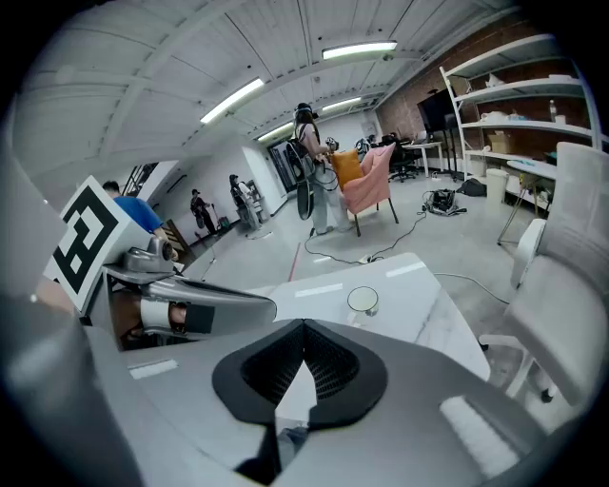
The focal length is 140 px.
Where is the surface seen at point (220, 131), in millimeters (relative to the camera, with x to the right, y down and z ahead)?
(-2193, -3085, 2883)

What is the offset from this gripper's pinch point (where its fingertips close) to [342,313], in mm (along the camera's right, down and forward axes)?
(130, 154, 320)

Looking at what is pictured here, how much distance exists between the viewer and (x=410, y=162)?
2.690 meters

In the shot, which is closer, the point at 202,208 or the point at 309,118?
the point at 309,118

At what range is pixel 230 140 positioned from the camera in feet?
11.234

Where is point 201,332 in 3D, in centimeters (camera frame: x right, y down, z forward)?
(-7.5, 6.2, 8.4)

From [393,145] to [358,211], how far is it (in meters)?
0.784

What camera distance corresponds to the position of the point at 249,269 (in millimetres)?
1919

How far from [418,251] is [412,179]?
2.768 meters

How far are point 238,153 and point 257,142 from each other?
5.552ft

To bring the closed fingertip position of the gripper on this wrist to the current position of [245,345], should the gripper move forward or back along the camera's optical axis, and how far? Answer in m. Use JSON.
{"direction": "back", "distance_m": 0.037}

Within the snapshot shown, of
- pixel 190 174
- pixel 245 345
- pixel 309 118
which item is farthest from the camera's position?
pixel 190 174

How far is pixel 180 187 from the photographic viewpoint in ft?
13.007

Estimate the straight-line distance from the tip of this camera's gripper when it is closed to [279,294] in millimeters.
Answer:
538

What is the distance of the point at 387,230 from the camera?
1443 mm

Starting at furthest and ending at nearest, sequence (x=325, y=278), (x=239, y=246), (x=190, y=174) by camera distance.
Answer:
(x=190, y=174), (x=239, y=246), (x=325, y=278)

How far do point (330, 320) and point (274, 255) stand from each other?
5.404 feet

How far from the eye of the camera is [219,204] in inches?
171.21

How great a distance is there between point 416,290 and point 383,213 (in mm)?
1729

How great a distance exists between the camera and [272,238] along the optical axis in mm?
2654

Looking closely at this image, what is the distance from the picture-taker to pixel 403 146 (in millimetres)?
2826

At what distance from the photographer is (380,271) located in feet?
1.644

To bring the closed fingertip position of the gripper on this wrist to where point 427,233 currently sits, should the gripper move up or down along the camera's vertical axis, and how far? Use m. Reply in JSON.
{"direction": "up", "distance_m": 0.194}

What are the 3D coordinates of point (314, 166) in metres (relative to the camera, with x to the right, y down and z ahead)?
(0.122, -0.883, 1.441)

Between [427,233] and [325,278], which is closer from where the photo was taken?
[325,278]

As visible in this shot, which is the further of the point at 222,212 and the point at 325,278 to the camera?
the point at 222,212

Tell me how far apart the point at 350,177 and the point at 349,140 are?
4.298 m
